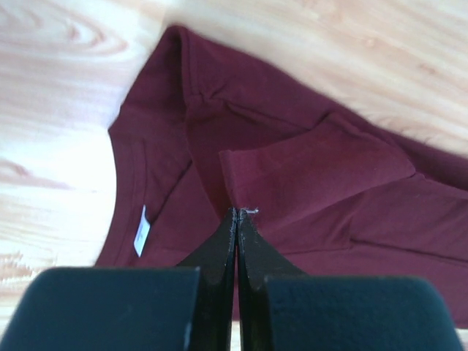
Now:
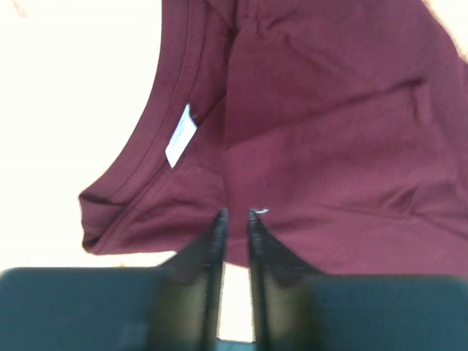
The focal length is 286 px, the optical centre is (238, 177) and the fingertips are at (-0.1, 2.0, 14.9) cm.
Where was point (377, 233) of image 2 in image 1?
[330, 265]
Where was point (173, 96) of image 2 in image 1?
[132, 202]
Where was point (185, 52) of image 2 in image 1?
[134, 171]
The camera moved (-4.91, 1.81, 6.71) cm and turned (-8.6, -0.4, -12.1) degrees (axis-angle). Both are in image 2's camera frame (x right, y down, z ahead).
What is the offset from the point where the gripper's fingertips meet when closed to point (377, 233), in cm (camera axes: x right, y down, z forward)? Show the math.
In image 1: (330, 265)
Lens distortion: small
Without the rotation = (330, 265) rotated by (8.6, 0.4, 12.1) degrees = (313, 237)
Parallax in x = 313 - 377 = -64 px
Pixels from centre = 313 - 238 = 75 px
Depth = (focal length · move right - pixels from centre · move ahead) / parallax = (286 · (-4.91) - 75 · 6.71) / (-64) = (-1404.26 - 503.25) / (-64) = -1907.51 / (-64) = 29.8 cm
Right of the camera = (x - centre x) · depth / focal length = (377 - 238) · 29.8 / 286 = 14.5 cm
Down from the camera = (y - centre y) · depth / focal length = (233 - 177) · 29.8 / 286 = 5.8 cm
From the fingertips = (right, down, depth) - fingertips = (14.5, 5.8, 29.8) - (-0.1, 2.0, 14.9) = (14.6, 3.8, 14.9) cm
Between the fingers? no
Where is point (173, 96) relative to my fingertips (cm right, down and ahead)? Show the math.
In image 1: (132, 202)
Lens distortion: small
Without the rotation = (132, 202) rotated by (8.6, 0.4, 12.1) degrees = (135, 137)
Parallax in y = 137 - 96 = 41 px
Pixels from centre = 137 - 177 = -40 px
Depth = (focal length · move down - pixels from centre · move ahead) / parallax = (286 · 1.81 - (-40) · 6.71) / 41 = (517.66 - (-268.4)) / 41 = 786.06 / 41 = 19.2 cm
Right of the camera = (x - centre x) · depth / focal length = (173 - 238) · 19.2 / 286 = -4.4 cm
Down from the camera = (y - centre y) · depth / focal length = (96 - 177) · 19.2 / 286 = -5.4 cm
From the fingertips = (right, down, depth) - fingertips = (-4.4, -5.4, 19.2) - (-0.1, 2.0, 14.9) = (-4.3, -7.4, 4.3) cm
Between the fingers? no
